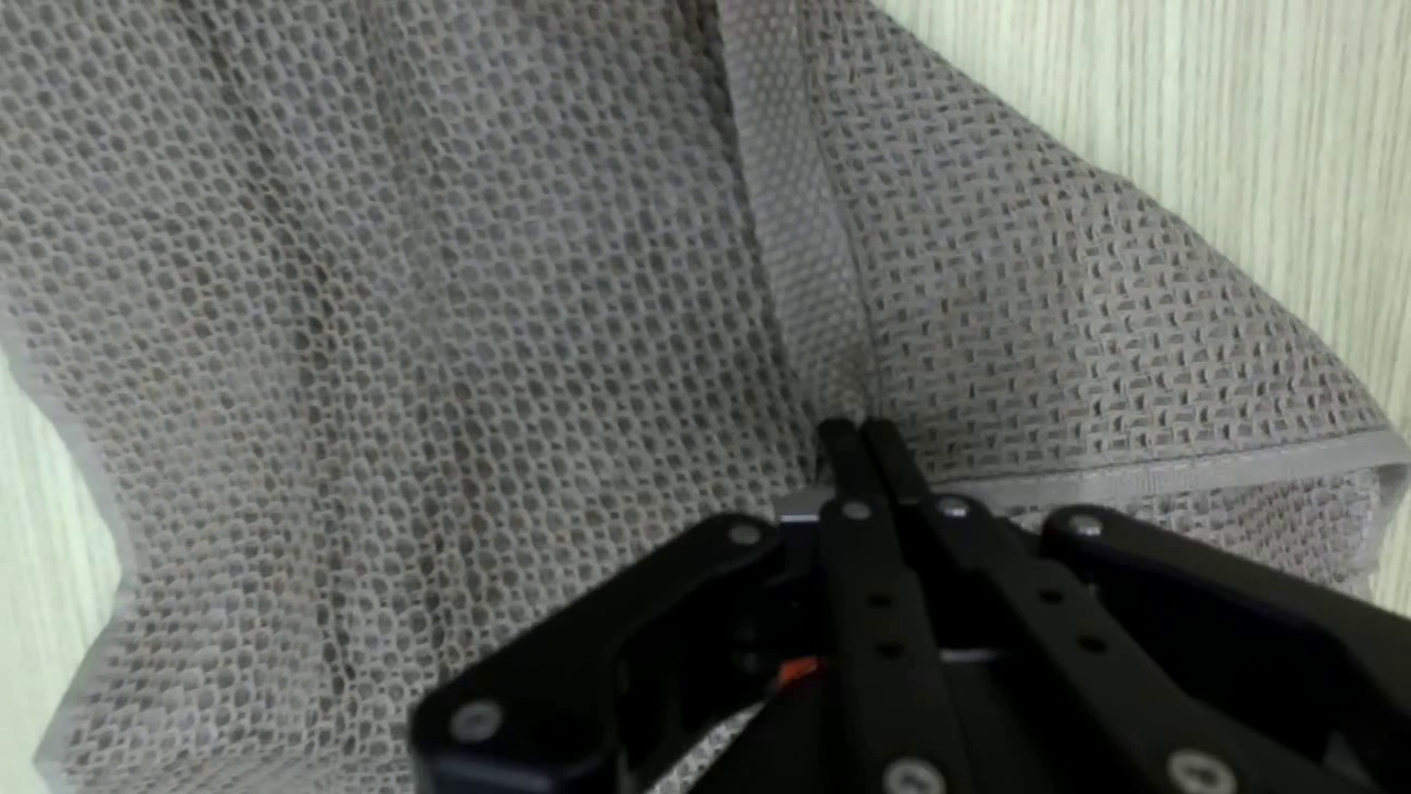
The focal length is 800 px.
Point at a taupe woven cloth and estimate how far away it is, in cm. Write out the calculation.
Position in the image: (467, 260)
Endpoints: (35, 397), (1367, 397)
Span in the image = 1367 - 35 = 1332 px
Real span ~ 29.5 cm
Distance from the camera = focal length * real span / span in the image = 800 * 29.5 / 1332 = 17.7 cm
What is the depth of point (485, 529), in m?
0.183
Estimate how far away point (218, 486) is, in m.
0.194
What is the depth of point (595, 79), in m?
0.171
